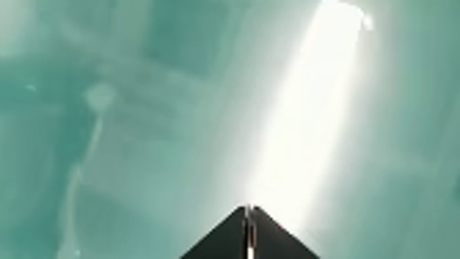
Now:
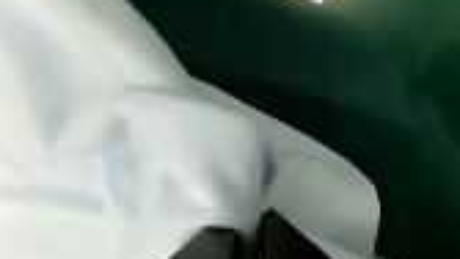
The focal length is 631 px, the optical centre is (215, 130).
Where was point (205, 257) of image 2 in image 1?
on the gripper
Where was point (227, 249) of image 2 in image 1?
on the gripper
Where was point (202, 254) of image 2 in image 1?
on the gripper
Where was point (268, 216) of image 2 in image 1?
on the gripper
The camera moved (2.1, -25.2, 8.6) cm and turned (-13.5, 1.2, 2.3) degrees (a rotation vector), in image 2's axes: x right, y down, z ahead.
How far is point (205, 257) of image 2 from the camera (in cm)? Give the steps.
Match in image 1: it moves with the camera, so can't triangulate
Depth: about 13.2 cm
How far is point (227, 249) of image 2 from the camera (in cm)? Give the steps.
Match in image 1: it moves with the camera, so can't triangulate
Depth: about 13.8 cm
